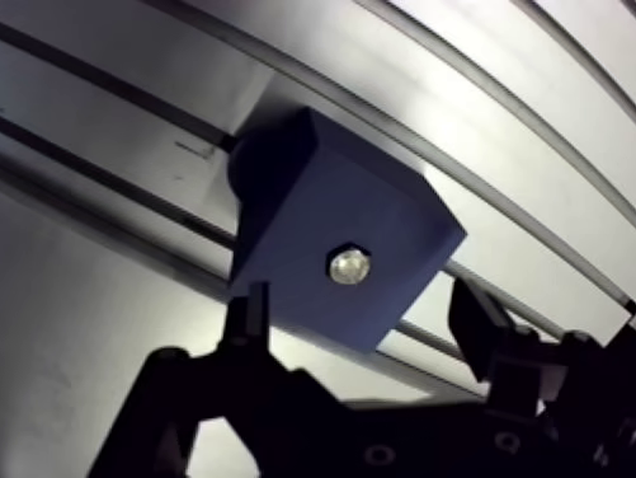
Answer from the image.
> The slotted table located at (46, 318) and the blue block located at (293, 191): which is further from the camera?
The slotted table
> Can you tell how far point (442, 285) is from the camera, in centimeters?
29.4 centimeters
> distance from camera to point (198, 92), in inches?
9.1 inches
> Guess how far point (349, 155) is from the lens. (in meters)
0.191 meters
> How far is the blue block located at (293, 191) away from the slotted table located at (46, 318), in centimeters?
19.8 centimeters
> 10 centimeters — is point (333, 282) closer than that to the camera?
Nope
